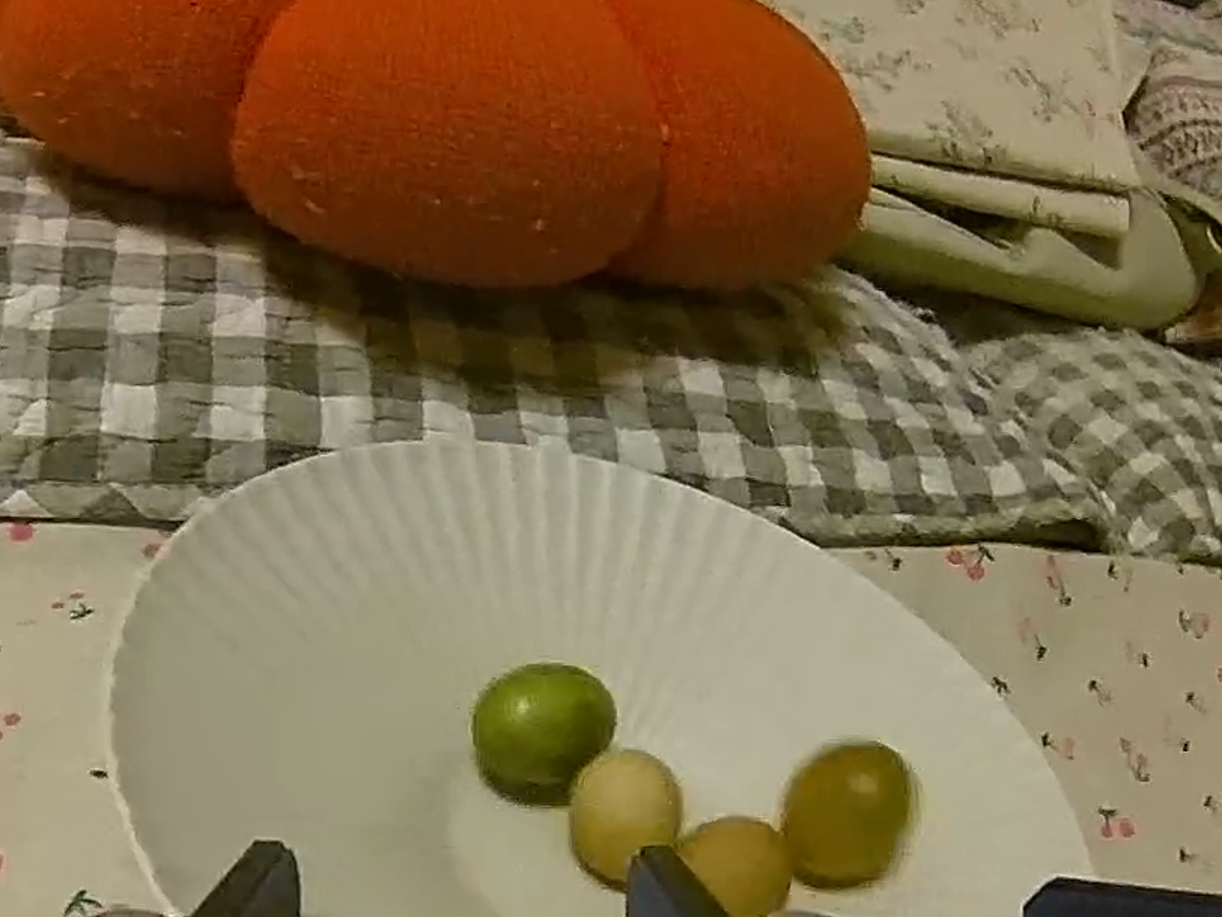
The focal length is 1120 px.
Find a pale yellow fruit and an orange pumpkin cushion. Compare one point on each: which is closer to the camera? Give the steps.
Pale yellow fruit: at (625, 800), depth ≈ 22.5 cm
Orange pumpkin cushion: at (474, 113), depth ≈ 29.0 cm
Comparison: 22.5 < 29.0
Answer: pale yellow fruit
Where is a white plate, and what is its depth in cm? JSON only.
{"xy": [307, 657], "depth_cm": 23.6}
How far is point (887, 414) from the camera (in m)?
0.390
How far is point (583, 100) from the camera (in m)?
0.301
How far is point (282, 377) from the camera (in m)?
0.314
